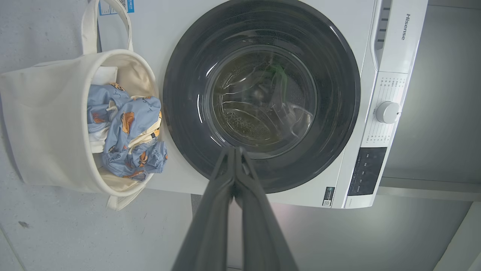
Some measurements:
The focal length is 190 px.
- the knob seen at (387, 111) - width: 5.2 cm
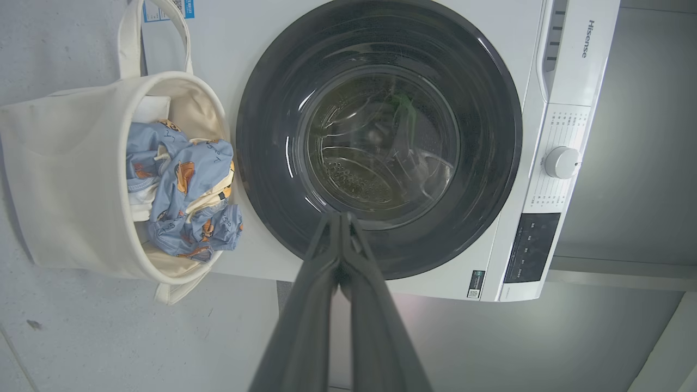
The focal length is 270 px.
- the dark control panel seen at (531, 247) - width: 7.7 cm
